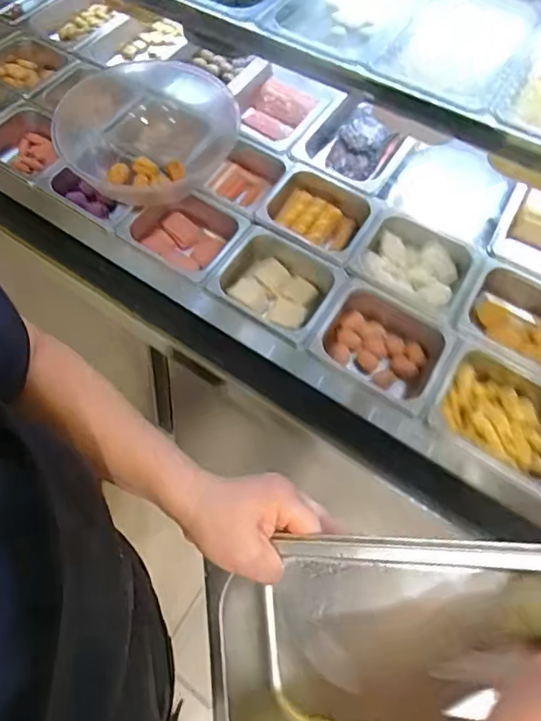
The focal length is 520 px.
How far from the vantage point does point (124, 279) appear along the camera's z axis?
0.779 meters

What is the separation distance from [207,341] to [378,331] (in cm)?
27.4

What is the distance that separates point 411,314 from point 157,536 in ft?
3.067

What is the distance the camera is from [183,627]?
1.366 metres

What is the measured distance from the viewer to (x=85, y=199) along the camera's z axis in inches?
35.01

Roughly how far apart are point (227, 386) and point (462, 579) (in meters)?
0.417

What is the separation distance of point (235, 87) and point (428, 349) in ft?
2.118

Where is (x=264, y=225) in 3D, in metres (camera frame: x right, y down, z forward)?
(-0.012, -0.226, 0.846)

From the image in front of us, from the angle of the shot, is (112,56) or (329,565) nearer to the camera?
(329,565)

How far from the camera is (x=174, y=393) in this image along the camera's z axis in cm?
94.6

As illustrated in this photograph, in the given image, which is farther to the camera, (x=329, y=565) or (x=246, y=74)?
(x=246, y=74)

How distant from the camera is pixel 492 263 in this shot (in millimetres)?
885

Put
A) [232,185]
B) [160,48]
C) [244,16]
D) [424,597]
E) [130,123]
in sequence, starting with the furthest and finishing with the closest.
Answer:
[160,48] → [232,185] → [130,123] → [244,16] → [424,597]

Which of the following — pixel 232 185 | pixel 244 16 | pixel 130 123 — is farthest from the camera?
pixel 232 185

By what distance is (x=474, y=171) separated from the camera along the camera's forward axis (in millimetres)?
1154

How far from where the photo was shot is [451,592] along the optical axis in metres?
0.438

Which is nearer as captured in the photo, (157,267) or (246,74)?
(157,267)

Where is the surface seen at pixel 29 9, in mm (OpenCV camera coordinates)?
(-621, -910, 1164)

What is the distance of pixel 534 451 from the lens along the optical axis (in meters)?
0.801

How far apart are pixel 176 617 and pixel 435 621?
108.9 centimetres

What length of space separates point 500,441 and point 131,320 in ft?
1.777

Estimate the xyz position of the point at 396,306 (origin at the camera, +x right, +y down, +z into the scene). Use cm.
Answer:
(19.0, -9.1, 84.9)

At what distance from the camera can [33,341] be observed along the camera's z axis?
1.313 feet
